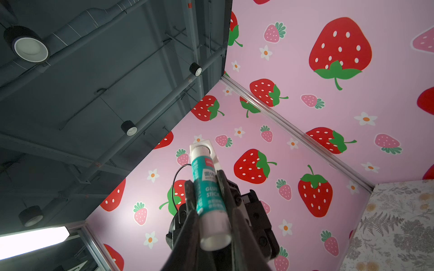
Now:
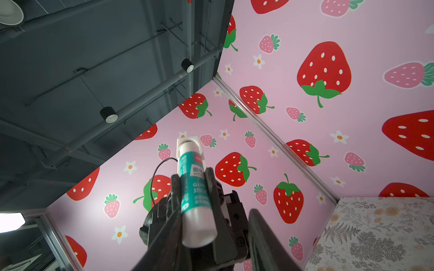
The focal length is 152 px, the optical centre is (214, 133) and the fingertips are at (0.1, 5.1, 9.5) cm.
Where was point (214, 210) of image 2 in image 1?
[229, 212]
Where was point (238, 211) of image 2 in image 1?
[257, 210]
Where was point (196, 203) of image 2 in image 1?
[210, 207]
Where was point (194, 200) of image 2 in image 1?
[208, 205]
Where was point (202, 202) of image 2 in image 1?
[216, 205]
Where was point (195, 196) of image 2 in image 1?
[208, 201]
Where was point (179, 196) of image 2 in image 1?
[193, 201]
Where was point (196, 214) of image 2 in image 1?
[211, 218]
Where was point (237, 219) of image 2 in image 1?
[257, 218]
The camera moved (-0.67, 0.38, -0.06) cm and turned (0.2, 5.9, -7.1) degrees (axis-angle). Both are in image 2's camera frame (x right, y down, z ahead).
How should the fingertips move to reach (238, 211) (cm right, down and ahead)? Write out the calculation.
Match in image 1: (257, 210)
Lens distortion: small
With the camera's turn undone = (257, 210) rotated by (-0.2, -5.9, 7.1) degrees = (231, 213)
Shift in x = 231 - 238 = -7 px, too small to triangulate
Depth ≈ 15.3 cm
Right of the camera ≈ 2.4 cm
Down from the camera ≈ 7.4 cm
Offset = (right, down, depth) - fingertips = (2.4, 7.4, 15.3) - (0.1, 5.1, 9.5) = (2.3, 2.3, 5.8) cm
Is that point where the fingertips would close? no
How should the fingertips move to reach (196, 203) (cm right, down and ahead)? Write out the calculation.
Match in image 1: (210, 207)
Lens distortion: small
With the camera's turn undone = (210, 207) rotated by (-0.2, -5.9, 7.1) degrees = (185, 206)
Shift in x = 185 - 196 = -11 px
Pixels from centre = 185 - 214 = -29 px
Depth = (focal length * move right - pixels from centre * move ahead) / shift = (152 * (-0.67) - (-29) * (-0.06)) / (-11) = (-101.84 - 1.74) / (-11) = -103.58 / (-11) = 9.4 cm
Right of the camera ≈ -1.1 cm
Down from the camera ≈ 4.1 cm
Offset = (right, down, depth) - fingertips = (-1.1, 4.1, 9.4) - (0.1, 5.1, 9.5) = (-1.2, -1.0, -0.1) cm
Is that point where the fingertips would close? yes
